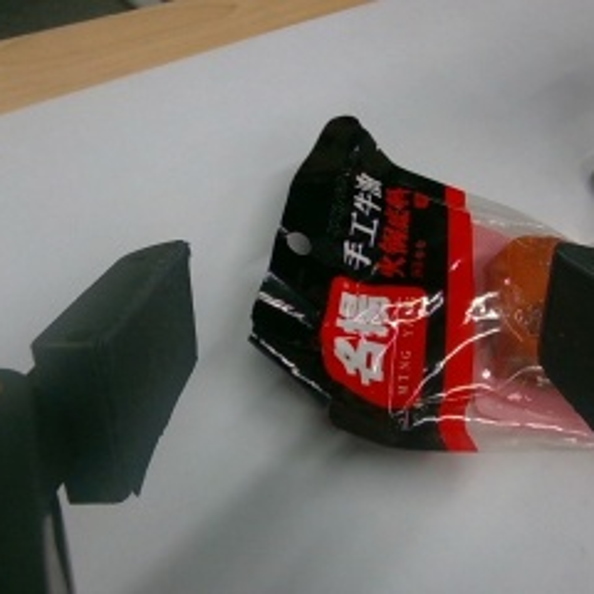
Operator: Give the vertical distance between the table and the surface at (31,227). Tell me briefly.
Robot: It's 0.0 cm up.
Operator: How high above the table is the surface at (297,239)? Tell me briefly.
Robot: Its height is 1.8 cm.
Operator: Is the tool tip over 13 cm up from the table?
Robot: No.
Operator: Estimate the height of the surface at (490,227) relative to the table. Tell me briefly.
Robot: It's 1.6 cm up.
